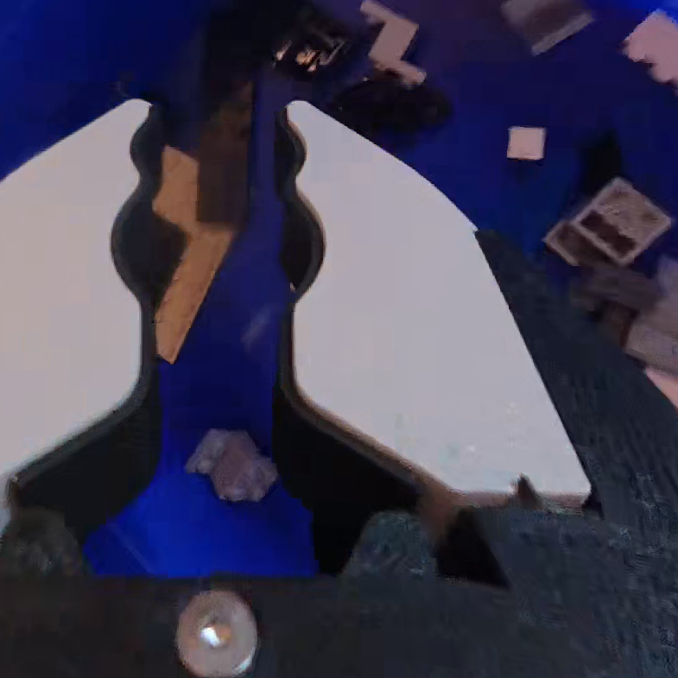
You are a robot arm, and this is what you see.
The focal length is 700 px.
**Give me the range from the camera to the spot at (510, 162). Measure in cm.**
about 19.2 cm

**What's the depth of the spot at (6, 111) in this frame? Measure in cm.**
about 15.4 cm

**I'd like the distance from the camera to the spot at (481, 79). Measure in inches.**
about 7.3 in

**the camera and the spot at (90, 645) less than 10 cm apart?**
yes

